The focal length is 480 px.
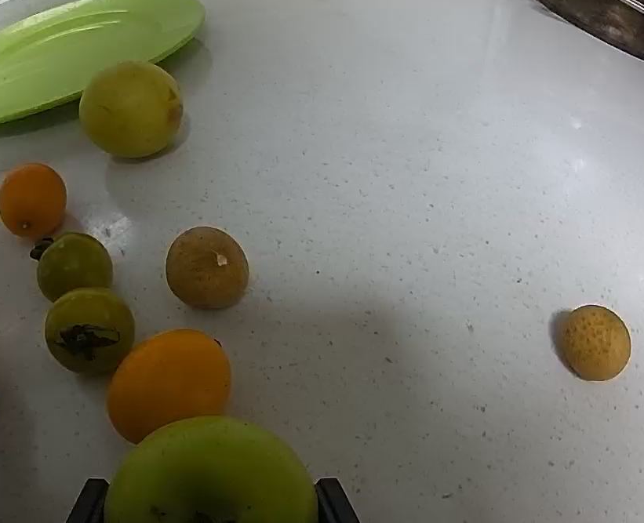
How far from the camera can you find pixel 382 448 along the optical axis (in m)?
0.140

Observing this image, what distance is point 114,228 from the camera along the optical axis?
0.638 feet

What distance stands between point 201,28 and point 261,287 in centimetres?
26.4

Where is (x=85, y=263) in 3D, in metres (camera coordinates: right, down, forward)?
(-0.081, -0.001, 0.154)

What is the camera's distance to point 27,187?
0.174 metres

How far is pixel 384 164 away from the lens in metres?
0.231

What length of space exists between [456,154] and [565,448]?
6.01 inches

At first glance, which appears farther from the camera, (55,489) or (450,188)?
(450,188)

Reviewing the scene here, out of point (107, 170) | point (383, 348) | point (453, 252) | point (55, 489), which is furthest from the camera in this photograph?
point (107, 170)

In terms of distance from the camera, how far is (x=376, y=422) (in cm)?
14.6

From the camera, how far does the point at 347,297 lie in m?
0.177

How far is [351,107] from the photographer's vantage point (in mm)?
265

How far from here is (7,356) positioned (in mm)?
150

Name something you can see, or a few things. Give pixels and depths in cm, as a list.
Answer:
- green apple (211, 515): 8.4 cm

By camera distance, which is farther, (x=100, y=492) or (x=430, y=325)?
(x=430, y=325)

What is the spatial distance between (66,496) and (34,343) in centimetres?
6.3

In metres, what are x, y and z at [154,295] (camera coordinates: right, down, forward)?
(-0.062, 0.012, 0.172)

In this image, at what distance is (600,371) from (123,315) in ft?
0.541
